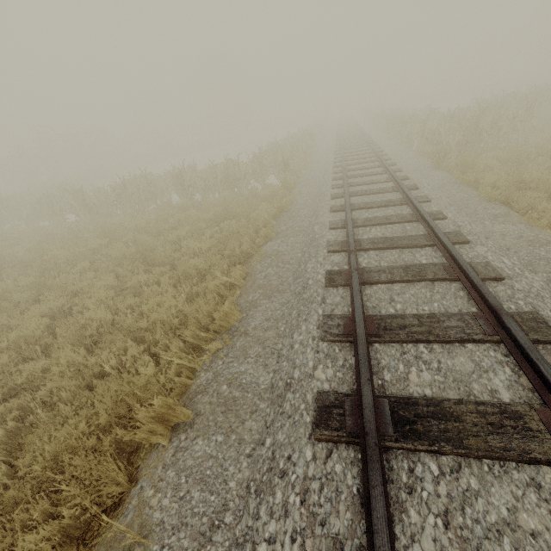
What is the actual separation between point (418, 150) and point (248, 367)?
1535 centimetres

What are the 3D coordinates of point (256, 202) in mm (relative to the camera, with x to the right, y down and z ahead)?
(-794, -2983, 11297)

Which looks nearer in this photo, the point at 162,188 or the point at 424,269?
the point at 424,269

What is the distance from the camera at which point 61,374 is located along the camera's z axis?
4.11m

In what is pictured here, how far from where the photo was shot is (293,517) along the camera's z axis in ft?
6.64

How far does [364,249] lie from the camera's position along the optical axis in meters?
5.31

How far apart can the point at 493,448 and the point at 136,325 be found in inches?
191

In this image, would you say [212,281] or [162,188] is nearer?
[212,281]

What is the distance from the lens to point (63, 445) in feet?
9.79

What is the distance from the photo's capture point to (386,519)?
175 cm

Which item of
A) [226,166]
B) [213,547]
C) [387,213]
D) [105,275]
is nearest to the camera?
[213,547]

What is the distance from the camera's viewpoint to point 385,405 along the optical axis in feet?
8.39

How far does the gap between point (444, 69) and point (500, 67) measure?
12229 mm

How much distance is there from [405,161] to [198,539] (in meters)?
13.6

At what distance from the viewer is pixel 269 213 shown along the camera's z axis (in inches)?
384

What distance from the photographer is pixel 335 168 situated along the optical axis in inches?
495

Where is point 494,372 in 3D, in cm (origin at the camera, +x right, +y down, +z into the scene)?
(217, 96, 273)

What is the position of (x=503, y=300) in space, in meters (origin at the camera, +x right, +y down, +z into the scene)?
(2.93, 0.33, 3.55)

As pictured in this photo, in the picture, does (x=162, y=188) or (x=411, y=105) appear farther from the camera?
(x=411, y=105)

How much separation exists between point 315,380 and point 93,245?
9589mm

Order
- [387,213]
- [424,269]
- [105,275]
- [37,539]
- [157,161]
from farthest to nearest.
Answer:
1. [157,161]
2. [105,275]
3. [387,213]
4. [424,269]
5. [37,539]

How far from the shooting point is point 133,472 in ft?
10.2
